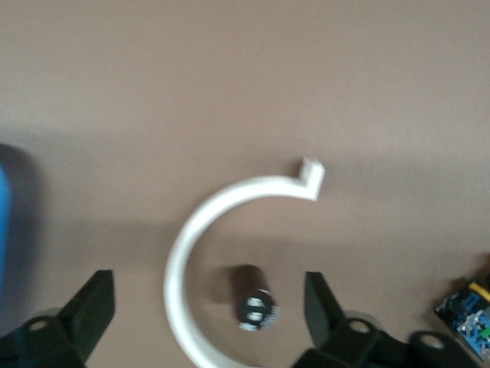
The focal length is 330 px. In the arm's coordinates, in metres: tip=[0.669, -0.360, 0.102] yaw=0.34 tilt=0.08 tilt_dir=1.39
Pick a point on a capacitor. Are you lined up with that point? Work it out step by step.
Capacitor: pixel (253, 298)
Where the gripper would land: (212, 245)
Offset right in the image ≈ 0.026 m
Offset up in the image ≈ -0.023 m
Image right, in the arm's axes = (cos(yaw), sin(yaw)) = (cos(0.34), sin(0.34)) = (0.943, 0.333)
Image up, in the arm's axes = (-sin(yaw), cos(yaw)) = (-0.333, 0.943)
Move = offset right × image right + offset up × image up = 0.026 × (0.943, 0.333) + (-0.023) × (-0.333, 0.943) = (0.032, -0.013) m
Target = tip + move = (0.669, -0.360) + (0.032, -0.013) = (0.701, -0.373) m
Distance to move = √(0.032² + (-0.013)²) = 0.035 m
Lined up (within 0.02 m)? 0.035 ≥ 0.02, so no
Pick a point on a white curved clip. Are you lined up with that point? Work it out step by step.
White curved clip: pixel (178, 258)
Where the gripper would land: (212, 245)
Offset right in the image ≈ -0.024 m
Offset up in the image ≈ -0.004 m
Image right, in the arm's axes = (cos(yaw), sin(yaw)) = (cos(0.34), sin(0.34)) = (0.943, 0.333)
Image up, in the arm's axes = (-sin(yaw), cos(yaw)) = (-0.333, 0.943)
Move = offset right × image right + offset up × image up = -0.024 × (0.943, 0.333) + (-0.004) × (-0.333, 0.943) = (-0.021, -0.012) m
Target = tip + move = (0.669, -0.360) + (-0.021, -0.012) = (0.648, -0.372) m
Distance to move = √((-0.021)² + (-0.012)²) = 0.024 m
Lined up (within 0.02 m)? 0.024 ≥ 0.02, so no
